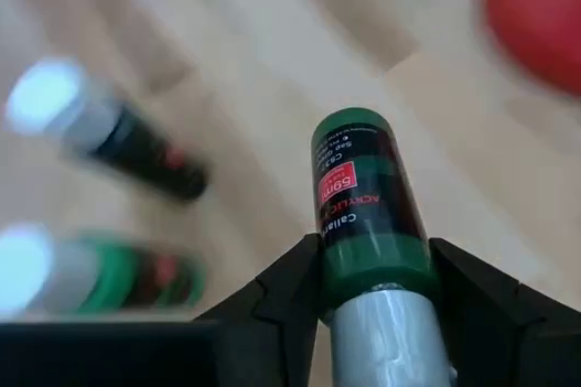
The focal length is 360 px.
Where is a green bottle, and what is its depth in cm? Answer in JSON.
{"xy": [376, 255], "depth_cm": 8.2}
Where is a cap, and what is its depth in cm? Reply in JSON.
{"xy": [385, 331], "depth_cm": 7.2}
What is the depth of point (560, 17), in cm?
20.2
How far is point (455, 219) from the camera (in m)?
0.202
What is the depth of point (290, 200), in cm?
21.6
